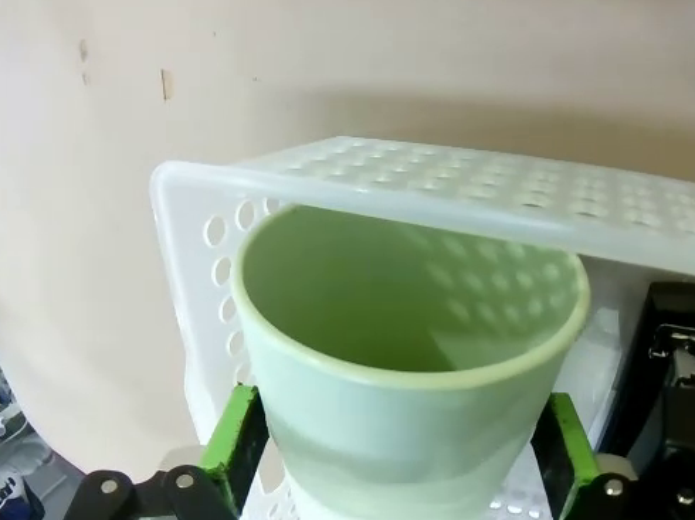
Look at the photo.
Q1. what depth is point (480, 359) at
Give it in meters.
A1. 0.130 m

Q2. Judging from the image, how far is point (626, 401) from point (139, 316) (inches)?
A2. 10.0 in

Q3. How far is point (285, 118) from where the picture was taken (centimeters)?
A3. 18.3 cm

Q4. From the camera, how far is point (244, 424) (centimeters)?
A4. 12.0 cm

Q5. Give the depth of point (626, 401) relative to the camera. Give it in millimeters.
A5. 153 mm

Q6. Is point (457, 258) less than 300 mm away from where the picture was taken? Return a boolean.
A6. true

